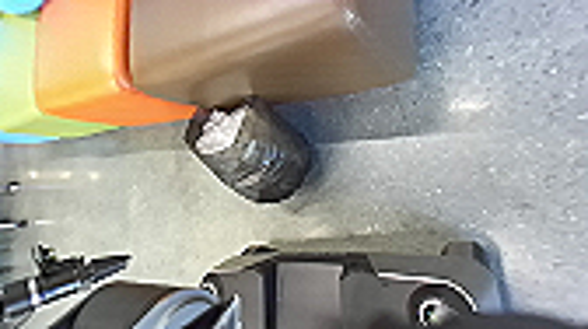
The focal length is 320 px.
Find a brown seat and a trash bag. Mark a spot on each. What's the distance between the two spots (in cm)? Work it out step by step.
Brown seat: at (271, 43), depth ~ 53.5 cm
Trash bag: at (267, 166), depth ~ 78.6 cm
Gap in the image plane ~ 21.1 cm
Depth gap = 78.6 - 53.5 = 25.1 cm
Total distance = sqrt(gap in the image plane**2 + depth gap**2) = sqrt(21.1**2 + 25.1**2) = 32.8 cm
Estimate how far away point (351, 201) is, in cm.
88.1
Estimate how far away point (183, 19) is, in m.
0.64
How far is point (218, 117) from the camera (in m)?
0.90
